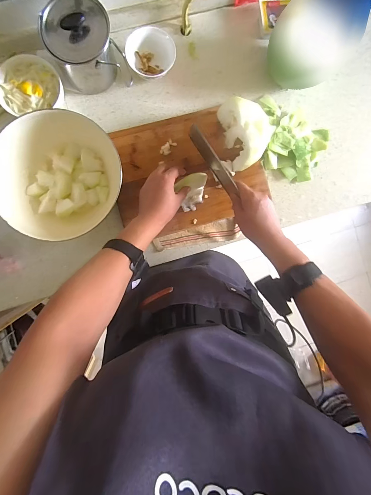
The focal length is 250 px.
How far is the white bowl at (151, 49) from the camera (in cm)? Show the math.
Opposite edges: (150, 25), (150, 79)
Actual size: about 12.8 cm
Size in the image = 79 - 25 = 54 px
Distance from the camera = focal length * actual size / size in the image = 250 * 12.8 / 54 = 59.3 cm
